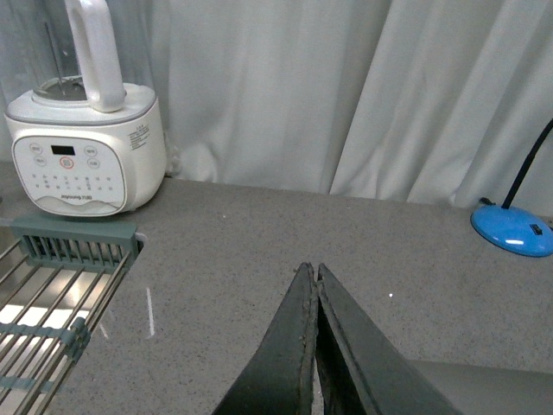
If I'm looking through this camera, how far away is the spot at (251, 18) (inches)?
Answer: approx. 20.9 inches
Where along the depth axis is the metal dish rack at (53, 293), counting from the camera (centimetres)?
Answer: approx. 50.9 centimetres
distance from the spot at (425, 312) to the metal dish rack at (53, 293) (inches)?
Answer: approx. 21.0 inches
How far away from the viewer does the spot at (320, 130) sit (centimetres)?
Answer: approx. 60.7 centimetres
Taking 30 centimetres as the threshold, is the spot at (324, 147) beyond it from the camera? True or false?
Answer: true
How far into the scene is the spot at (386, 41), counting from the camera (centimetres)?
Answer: approx. 51.5 centimetres
